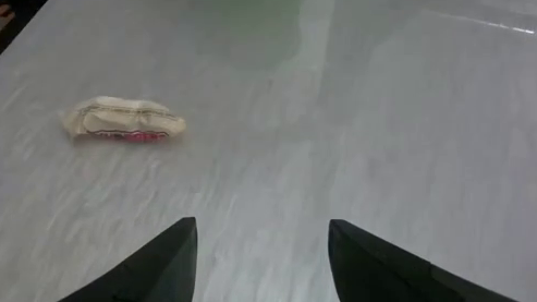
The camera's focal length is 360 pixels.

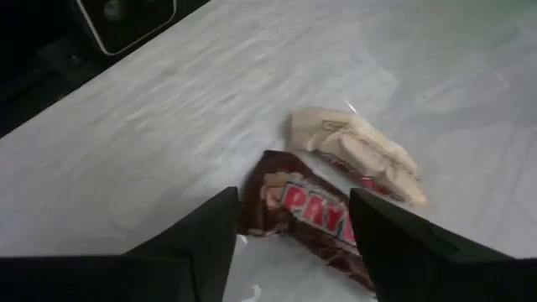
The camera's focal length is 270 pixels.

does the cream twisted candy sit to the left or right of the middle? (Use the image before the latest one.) left
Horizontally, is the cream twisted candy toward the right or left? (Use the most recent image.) right
